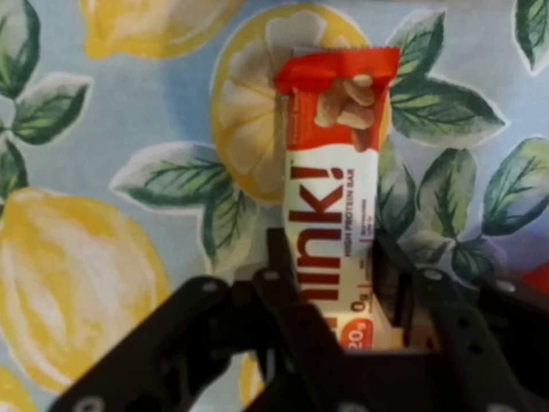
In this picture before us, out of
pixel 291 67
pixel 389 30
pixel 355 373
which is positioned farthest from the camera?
pixel 389 30

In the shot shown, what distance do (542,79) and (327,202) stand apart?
0.360 ft

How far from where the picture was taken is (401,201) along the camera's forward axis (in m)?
0.178

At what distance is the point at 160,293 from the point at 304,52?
113 mm

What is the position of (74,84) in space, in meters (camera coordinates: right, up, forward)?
(-0.079, 0.048, 0.161)

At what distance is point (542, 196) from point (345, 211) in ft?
0.305

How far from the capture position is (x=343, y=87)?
6.02 inches

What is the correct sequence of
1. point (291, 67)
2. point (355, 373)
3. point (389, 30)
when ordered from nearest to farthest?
point (355, 373)
point (291, 67)
point (389, 30)

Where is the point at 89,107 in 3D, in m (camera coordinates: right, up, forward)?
(-0.073, 0.039, 0.162)

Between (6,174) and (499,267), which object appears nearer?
(6,174)

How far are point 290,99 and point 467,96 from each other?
0.077 metres

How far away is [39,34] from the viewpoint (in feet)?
0.522

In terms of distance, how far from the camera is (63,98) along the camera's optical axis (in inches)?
6.35

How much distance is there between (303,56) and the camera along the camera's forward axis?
0.152 metres

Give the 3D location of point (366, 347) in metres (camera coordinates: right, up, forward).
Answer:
(0.035, -0.054, 0.162)

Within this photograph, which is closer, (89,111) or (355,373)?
(355,373)

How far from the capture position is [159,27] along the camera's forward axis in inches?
6.43

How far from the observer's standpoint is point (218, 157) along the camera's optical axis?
0.169 m

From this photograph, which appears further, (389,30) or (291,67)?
(389,30)

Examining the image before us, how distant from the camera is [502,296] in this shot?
0.119 m

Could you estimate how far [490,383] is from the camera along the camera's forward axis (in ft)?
0.254

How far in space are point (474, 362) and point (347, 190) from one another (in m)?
0.080

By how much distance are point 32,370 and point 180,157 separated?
0.346 ft
